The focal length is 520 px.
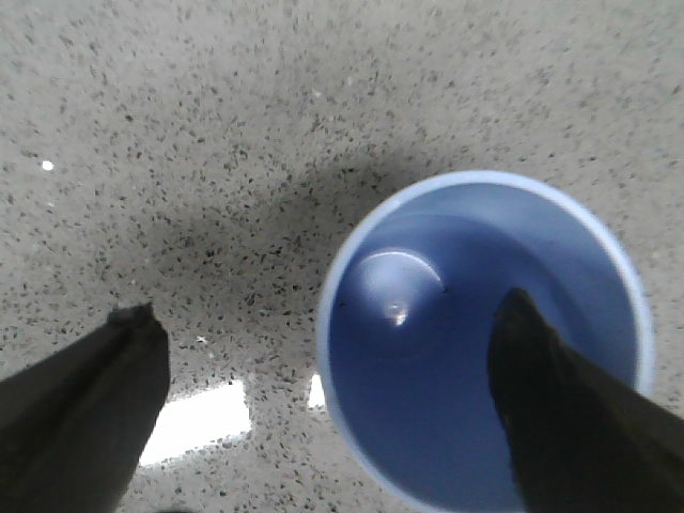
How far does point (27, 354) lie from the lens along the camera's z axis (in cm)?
20.8

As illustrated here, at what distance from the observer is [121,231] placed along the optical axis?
215 mm

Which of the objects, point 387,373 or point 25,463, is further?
point 387,373

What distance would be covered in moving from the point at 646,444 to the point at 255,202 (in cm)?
17.7

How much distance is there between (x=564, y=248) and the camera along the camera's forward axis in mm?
137

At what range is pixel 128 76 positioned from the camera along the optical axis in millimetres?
221

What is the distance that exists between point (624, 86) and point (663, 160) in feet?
0.126

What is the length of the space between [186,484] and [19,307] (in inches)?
3.80

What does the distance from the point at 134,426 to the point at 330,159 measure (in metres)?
0.154

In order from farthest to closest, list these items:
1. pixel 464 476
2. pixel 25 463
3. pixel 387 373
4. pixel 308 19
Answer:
pixel 308 19
pixel 387 373
pixel 464 476
pixel 25 463

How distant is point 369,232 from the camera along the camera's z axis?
119 mm

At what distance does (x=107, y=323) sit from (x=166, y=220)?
132 mm

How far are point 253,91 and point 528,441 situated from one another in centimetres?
17.9

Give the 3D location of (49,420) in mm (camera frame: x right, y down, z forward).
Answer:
(-38, 25, 69)

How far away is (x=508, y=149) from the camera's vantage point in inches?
9.24

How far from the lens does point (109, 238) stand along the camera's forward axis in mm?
215

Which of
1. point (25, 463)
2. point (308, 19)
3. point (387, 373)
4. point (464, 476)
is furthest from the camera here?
point (308, 19)

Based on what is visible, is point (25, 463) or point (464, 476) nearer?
point (25, 463)

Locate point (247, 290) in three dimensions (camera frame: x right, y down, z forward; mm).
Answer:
(-40, 24, 219)

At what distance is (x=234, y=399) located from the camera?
0.215m

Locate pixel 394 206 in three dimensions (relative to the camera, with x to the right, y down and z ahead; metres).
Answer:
(0.012, -0.006, 0.119)

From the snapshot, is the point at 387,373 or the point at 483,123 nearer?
the point at 387,373

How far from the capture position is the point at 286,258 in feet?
0.726
